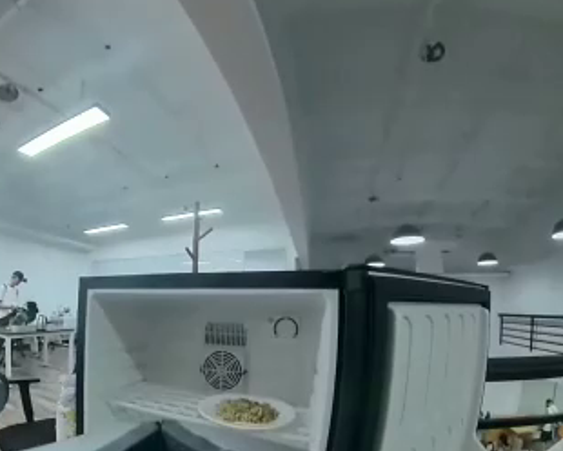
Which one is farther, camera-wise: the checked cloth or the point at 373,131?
not visible
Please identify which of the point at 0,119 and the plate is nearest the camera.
plate
